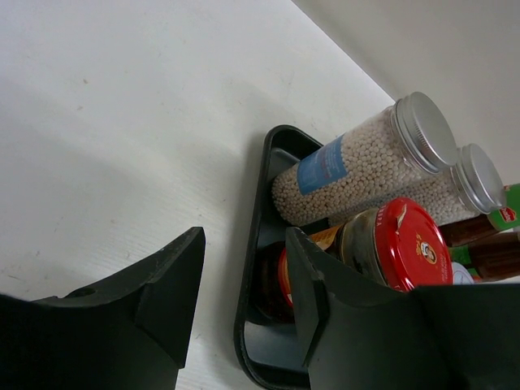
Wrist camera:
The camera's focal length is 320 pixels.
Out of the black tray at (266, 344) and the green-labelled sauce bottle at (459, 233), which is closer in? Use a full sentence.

Of the black tray at (266, 344) and the green-labelled sauce bottle at (459, 233), the one in front from the camera's view is the black tray.

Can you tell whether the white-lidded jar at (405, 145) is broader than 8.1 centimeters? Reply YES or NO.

NO

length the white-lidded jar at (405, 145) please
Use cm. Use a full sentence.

Measured end to end, the white-lidded jar at (405, 145) is approximately 15.3 centimeters.

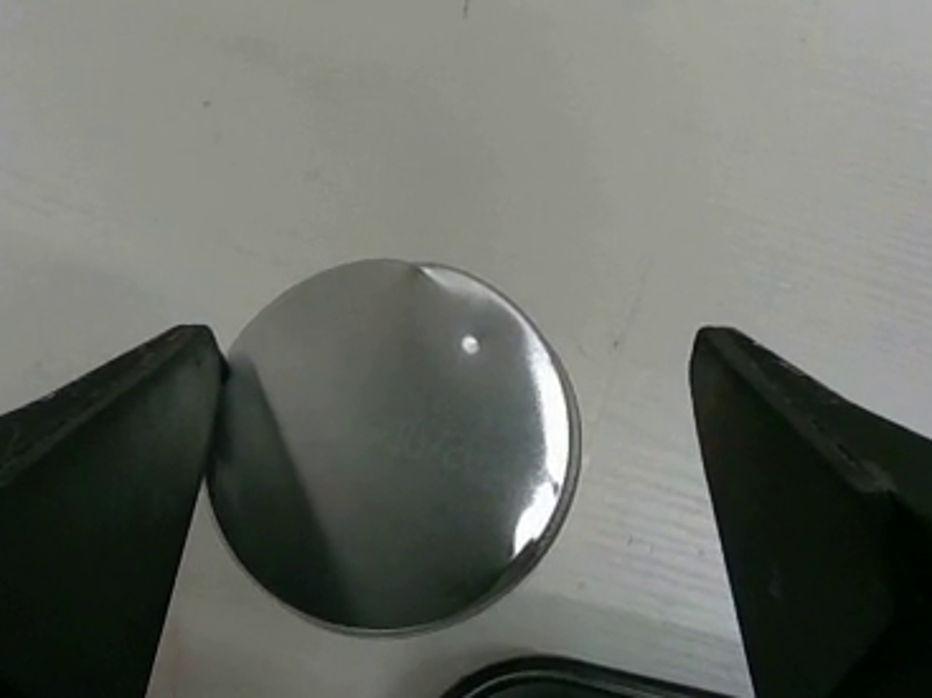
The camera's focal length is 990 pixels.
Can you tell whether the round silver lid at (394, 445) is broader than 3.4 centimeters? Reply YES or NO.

YES

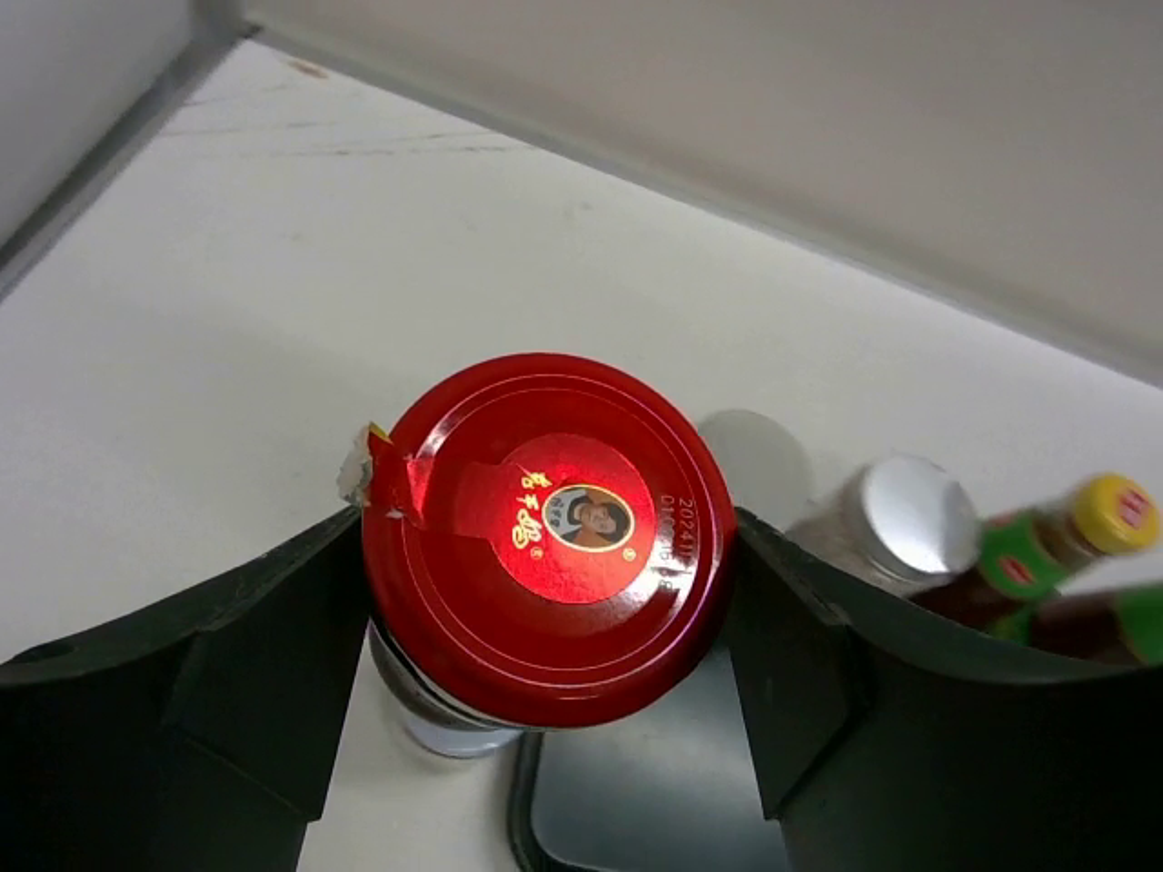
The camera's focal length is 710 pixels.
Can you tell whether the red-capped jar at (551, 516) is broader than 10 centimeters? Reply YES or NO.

NO

